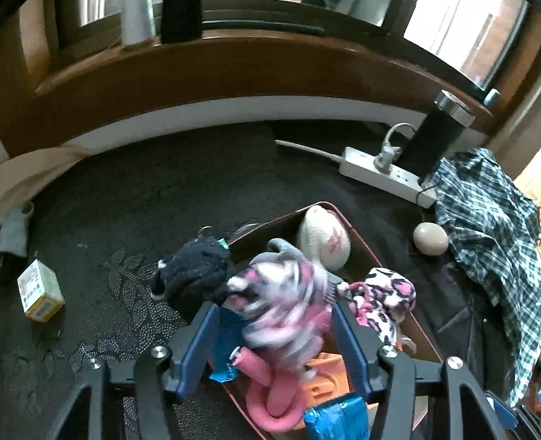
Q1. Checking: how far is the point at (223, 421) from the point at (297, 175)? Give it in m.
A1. Around 0.321 meters, point to point.

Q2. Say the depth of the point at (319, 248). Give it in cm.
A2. 21.0 centimeters from the camera.

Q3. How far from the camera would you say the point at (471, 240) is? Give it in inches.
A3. Around 11.5 inches.

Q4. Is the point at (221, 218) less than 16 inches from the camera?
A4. yes

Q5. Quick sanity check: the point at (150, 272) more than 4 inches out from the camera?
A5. yes

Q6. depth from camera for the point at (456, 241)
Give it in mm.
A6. Roughly 308 millimeters from the viewpoint.

